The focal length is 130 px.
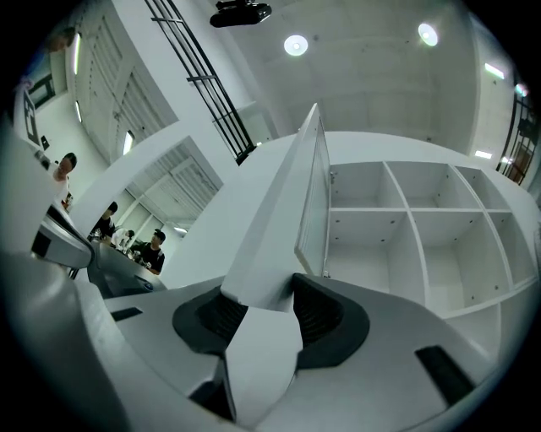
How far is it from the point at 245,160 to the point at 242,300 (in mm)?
2246

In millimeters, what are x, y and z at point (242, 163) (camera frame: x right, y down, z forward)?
(-488, -854, 2039)

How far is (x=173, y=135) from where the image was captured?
3.301 ft

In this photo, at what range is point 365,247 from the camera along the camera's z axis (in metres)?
0.48

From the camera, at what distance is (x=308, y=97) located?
243.4cm

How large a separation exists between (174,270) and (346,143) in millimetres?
2076

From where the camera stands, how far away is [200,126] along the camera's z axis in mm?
1265

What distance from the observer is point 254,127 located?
301.7 cm

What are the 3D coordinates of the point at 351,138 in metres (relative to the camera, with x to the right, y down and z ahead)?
(0.930, -0.876, 1.219)

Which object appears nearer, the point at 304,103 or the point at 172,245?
the point at 304,103

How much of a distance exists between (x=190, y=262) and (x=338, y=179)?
1.18 meters

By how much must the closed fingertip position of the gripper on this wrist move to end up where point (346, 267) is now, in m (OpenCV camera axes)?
(0.320, 0.173, 0.360)

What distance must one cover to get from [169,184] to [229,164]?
181.3 cm

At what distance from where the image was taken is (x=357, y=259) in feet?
1.54

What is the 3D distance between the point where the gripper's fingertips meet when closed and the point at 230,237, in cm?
83.2

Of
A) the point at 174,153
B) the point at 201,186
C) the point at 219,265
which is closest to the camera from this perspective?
the point at 219,265

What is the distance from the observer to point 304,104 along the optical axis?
2589 millimetres

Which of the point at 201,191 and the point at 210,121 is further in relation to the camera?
the point at 201,191

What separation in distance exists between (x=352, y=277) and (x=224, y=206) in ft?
3.89

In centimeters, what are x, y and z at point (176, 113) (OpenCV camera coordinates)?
(-102.7, -108.9, 97.5)

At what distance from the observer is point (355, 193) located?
2.106 feet

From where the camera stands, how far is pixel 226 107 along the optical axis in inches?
74.35

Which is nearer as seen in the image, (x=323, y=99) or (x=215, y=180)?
(x=215, y=180)

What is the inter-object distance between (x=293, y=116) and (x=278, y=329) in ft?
13.08

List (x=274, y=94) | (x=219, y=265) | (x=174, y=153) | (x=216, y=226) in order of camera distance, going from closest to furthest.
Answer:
(x=219, y=265), (x=216, y=226), (x=174, y=153), (x=274, y=94)

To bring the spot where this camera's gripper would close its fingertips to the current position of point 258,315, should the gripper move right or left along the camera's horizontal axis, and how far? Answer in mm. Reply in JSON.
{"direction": "left", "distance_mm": 48}

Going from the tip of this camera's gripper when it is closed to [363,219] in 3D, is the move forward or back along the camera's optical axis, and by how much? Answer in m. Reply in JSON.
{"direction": "forward", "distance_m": 0.278}
